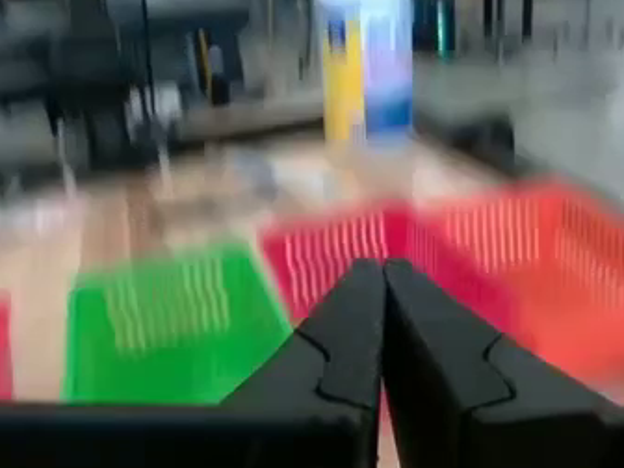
Depth-wise, along the approach, the orange basket @ (559, 270) lies in front of the fingers by 0.295 meters.
The horizontal offset in the image from the tool tip to the orange basket @ (559, 270) is 0.161 meters right.
